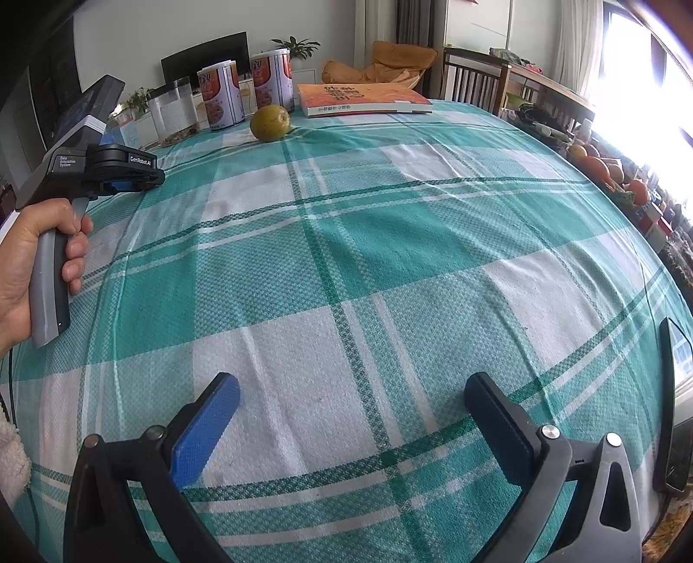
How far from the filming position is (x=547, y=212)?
0.609 feet

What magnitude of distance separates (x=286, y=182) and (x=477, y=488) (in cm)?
23.5

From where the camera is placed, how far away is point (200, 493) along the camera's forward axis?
7.4 centimetres

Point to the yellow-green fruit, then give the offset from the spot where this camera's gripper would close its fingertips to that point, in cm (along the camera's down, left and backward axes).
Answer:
(270, 122), offset (-23.3, 9.1, -11.3)

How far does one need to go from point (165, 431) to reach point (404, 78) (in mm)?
1817

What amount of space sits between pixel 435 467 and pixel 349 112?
40.7 centimetres

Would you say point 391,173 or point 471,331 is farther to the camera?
point 391,173

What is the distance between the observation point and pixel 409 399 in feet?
0.337

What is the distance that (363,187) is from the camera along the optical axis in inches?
7.61

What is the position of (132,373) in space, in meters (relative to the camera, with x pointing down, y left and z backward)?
(0.041, 0.118, -0.104)

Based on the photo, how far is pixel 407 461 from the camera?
3.44 inches

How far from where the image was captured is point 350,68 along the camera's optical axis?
54.47 inches

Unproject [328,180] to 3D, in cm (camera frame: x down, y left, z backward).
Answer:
(-9.4, 1.8, -20.0)

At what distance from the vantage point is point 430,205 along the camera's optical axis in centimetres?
18.0

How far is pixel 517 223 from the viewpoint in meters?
0.173

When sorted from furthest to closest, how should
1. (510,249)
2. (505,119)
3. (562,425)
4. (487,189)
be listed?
(505,119)
(487,189)
(510,249)
(562,425)

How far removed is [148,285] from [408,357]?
16.6 centimetres

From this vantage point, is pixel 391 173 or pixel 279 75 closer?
pixel 391 173
